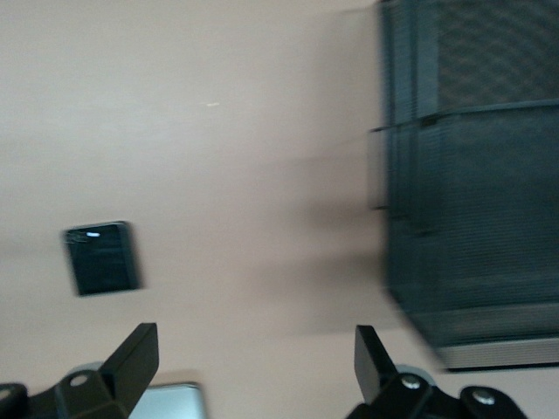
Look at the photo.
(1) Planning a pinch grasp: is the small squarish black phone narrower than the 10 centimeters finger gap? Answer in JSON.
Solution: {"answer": true}
